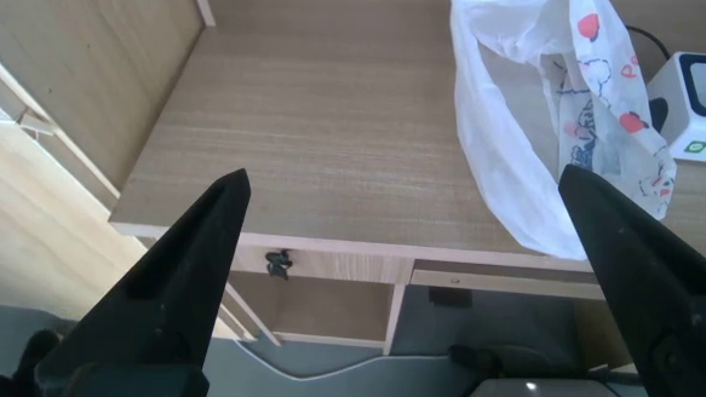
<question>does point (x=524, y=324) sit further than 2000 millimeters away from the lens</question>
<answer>No.</answer>
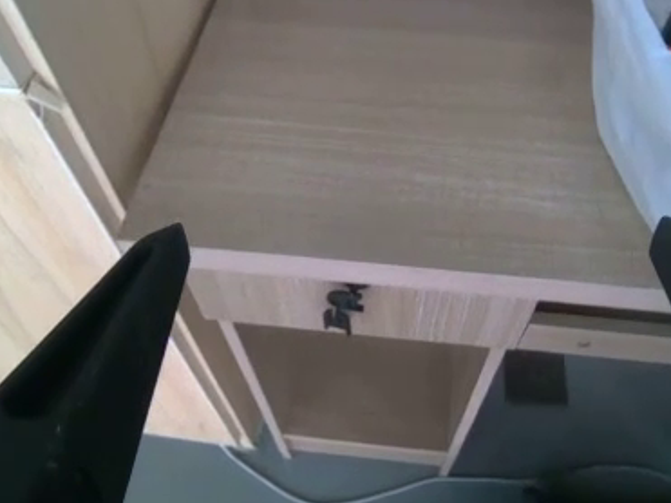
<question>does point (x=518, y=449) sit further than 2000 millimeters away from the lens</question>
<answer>No.</answer>
